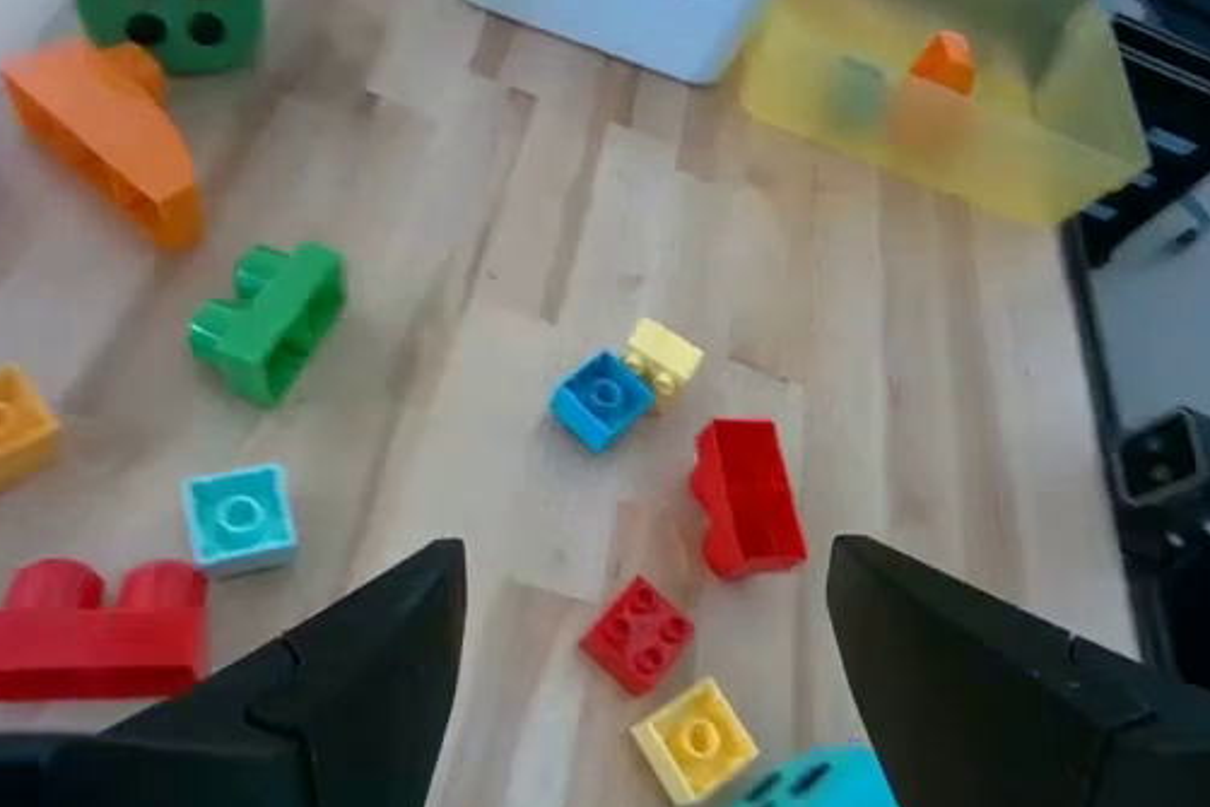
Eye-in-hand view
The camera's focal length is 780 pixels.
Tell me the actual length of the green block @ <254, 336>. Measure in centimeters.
6.6 cm

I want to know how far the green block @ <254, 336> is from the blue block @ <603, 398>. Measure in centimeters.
14.5 cm

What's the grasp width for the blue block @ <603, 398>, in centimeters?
3.8 cm

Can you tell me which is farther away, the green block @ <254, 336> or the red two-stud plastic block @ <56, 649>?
The green block

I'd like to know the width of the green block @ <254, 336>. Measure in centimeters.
4.0 cm

